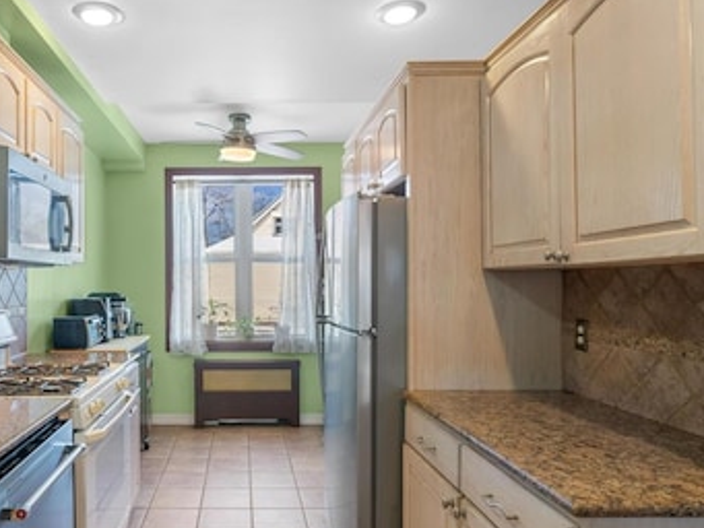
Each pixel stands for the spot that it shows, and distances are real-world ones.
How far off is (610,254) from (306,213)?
3646mm

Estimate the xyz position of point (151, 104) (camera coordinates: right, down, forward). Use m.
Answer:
(-1.39, -1.10, 3.66)

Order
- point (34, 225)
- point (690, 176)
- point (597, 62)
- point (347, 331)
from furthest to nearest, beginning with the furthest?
1. point (347, 331)
2. point (34, 225)
3. point (597, 62)
4. point (690, 176)

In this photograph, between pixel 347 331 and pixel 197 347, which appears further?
pixel 197 347

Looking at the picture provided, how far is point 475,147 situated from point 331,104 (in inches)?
74.8

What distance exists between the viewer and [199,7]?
2412 millimetres

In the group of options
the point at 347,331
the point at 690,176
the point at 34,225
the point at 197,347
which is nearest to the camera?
the point at 690,176

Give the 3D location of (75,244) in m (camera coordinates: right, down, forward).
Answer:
(-1.36, -0.10, 2.50)

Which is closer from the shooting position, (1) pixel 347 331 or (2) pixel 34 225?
(2) pixel 34 225

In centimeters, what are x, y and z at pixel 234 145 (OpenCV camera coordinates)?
(-88, -86, 397)

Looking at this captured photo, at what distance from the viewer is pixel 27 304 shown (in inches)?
113

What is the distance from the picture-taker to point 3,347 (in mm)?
2309

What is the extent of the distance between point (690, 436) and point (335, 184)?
3819 mm

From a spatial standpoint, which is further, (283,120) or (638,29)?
(283,120)

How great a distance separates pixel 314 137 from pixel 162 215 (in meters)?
1.53

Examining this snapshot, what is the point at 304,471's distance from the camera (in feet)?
12.4

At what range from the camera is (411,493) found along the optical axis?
209cm

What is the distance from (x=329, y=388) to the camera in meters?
2.80

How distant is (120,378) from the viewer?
244 centimetres

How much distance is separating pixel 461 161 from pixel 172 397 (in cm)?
359

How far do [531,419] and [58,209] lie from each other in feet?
6.64

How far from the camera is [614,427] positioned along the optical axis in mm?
1762

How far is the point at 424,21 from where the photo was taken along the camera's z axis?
109 inches
